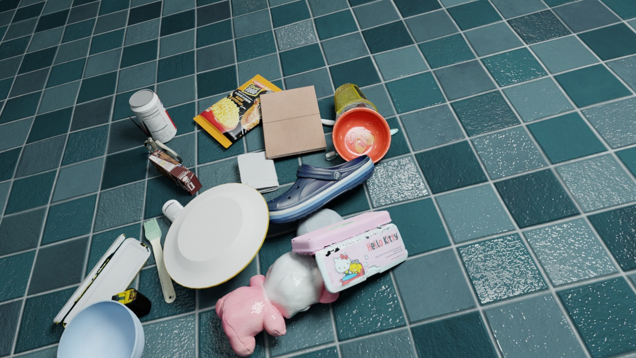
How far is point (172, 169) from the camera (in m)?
1.058
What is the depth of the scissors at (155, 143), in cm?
109.2
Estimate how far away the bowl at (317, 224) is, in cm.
91.0
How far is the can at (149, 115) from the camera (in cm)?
114.9
